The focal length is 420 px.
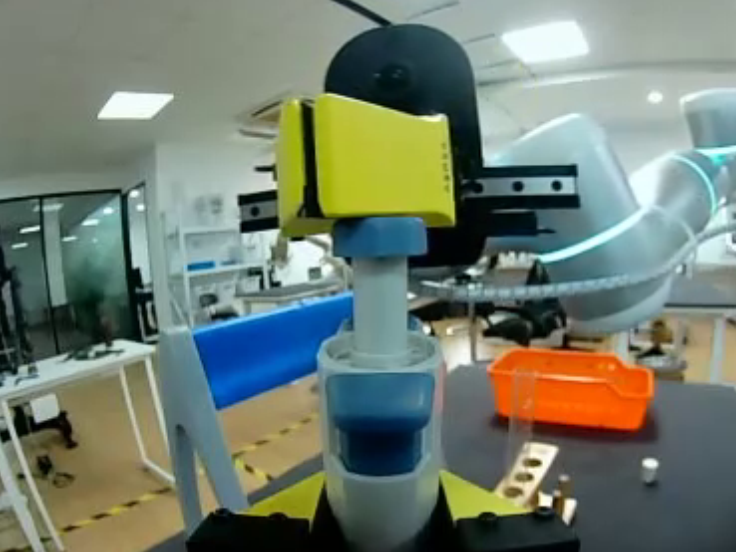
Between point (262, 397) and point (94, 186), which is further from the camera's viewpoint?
point (94, 186)

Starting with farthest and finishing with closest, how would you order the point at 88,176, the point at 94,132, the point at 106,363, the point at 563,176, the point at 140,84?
the point at 88,176 > the point at 94,132 > the point at 140,84 > the point at 106,363 > the point at 563,176

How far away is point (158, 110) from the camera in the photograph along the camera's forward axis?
3.575m

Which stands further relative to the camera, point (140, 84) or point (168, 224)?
point (168, 224)

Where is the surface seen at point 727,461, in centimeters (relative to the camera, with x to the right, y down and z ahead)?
(51.8, 25.2, 40.0)

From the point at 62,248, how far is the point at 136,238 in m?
1.145

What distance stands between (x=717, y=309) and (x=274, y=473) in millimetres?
2285

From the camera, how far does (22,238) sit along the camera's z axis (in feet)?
13.452

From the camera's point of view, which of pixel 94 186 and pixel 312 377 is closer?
pixel 312 377

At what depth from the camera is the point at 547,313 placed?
263.8 centimetres

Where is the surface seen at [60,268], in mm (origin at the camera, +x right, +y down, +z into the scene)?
(-4042, -209, 4522)

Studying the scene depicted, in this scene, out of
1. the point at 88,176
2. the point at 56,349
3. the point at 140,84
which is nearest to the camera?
the point at 140,84

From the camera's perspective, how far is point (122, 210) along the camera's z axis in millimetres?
5288

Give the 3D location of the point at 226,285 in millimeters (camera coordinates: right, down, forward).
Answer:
(-1698, 100, 4898)

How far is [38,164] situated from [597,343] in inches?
258.41

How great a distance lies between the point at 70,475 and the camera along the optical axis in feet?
5.910

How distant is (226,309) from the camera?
441.0 centimetres

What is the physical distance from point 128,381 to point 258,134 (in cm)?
316.1

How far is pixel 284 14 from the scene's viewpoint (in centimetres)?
234.5

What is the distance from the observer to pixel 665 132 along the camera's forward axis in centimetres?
409.7

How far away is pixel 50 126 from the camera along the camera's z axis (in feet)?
10.221

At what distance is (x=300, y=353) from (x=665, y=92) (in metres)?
4.727

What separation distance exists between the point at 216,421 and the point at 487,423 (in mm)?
520
